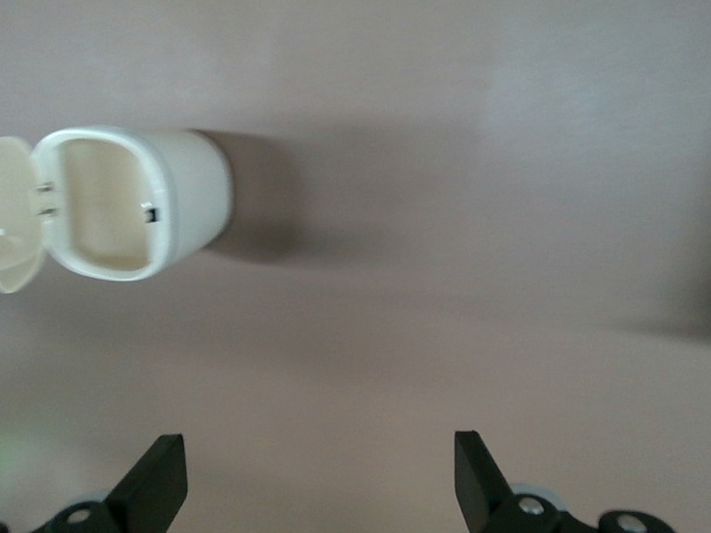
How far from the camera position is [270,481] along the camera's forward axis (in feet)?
2.002

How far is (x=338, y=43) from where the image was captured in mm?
432

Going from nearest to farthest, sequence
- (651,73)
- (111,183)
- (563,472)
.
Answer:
(651,73) < (111,183) < (563,472)

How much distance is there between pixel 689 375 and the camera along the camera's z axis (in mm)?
453

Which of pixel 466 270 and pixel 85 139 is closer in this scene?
pixel 85 139

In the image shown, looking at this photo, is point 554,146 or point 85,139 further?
point 554,146

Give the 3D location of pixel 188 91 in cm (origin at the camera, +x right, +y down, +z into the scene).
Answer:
(-17.6, -18.4, 47.6)

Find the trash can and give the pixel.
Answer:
(189, 195)

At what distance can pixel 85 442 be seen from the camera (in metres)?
0.665

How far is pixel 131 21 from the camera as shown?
0.467 m

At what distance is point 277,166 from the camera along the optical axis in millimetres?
480

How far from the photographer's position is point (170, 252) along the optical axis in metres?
0.397

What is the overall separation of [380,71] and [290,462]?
0.485 metres

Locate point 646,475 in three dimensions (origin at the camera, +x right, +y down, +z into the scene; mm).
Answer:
(320, 231, 494)

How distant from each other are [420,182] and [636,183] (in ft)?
0.643

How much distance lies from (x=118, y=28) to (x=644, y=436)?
0.705 metres

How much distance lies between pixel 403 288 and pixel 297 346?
0.486 ft

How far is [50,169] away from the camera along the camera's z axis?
37.5cm
